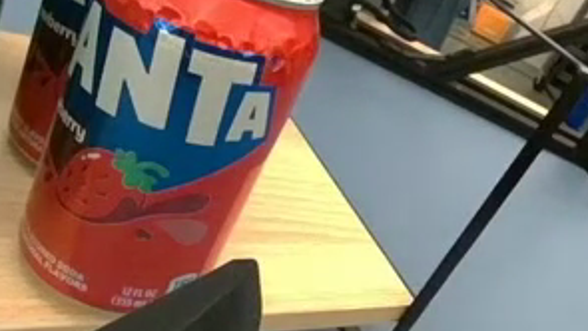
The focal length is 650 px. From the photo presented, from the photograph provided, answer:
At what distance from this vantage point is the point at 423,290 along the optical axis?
0.300 m

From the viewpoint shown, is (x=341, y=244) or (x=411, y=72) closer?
(x=341, y=244)

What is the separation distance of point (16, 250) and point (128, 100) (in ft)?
0.288

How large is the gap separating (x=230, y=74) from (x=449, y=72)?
0.656m

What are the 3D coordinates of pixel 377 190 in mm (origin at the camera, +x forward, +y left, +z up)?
(464, -62, -18)

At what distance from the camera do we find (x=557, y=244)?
53.5cm

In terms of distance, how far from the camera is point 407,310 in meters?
0.313

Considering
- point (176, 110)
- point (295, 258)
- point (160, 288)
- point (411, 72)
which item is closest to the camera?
point (176, 110)

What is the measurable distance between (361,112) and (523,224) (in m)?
0.174

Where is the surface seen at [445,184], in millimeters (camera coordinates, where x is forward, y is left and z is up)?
(532, -128, -16)

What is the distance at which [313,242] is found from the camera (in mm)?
323

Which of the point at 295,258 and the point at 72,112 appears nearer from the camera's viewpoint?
the point at 72,112

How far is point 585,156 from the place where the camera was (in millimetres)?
783

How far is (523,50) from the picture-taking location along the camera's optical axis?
76.7 centimetres

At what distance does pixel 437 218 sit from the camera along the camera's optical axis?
1.547 ft

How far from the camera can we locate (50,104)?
26.8 cm

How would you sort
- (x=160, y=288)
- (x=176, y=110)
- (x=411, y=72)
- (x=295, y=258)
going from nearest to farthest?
(x=176, y=110) < (x=160, y=288) < (x=295, y=258) < (x=411, y=72)

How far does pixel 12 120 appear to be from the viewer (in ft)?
0.937

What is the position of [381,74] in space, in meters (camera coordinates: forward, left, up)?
(0.721, -0.100, 0.102)

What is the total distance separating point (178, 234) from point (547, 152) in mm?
642

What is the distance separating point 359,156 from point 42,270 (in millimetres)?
303

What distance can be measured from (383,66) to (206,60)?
0.599m
